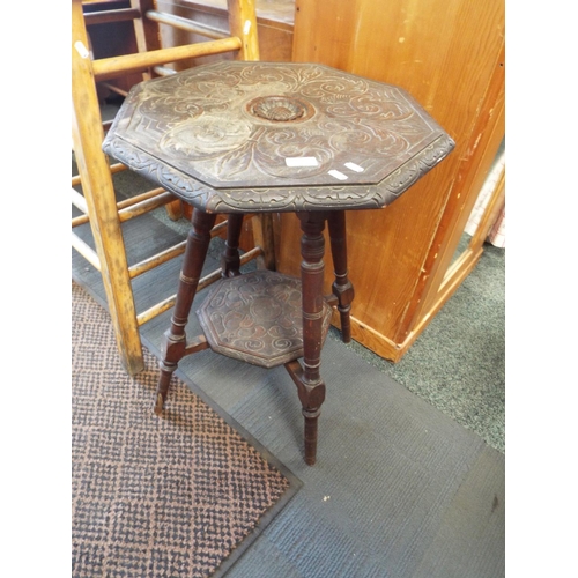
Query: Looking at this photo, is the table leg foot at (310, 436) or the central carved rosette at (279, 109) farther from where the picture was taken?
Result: The table leg foot.
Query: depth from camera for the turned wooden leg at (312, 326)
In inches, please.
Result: 36.1 in.
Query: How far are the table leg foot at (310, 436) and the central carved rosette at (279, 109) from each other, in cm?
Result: 59.0 cm.
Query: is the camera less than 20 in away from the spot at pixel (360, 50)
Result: No.
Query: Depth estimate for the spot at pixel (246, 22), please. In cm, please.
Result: 103.0 cm.
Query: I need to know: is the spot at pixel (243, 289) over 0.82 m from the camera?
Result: Yes.
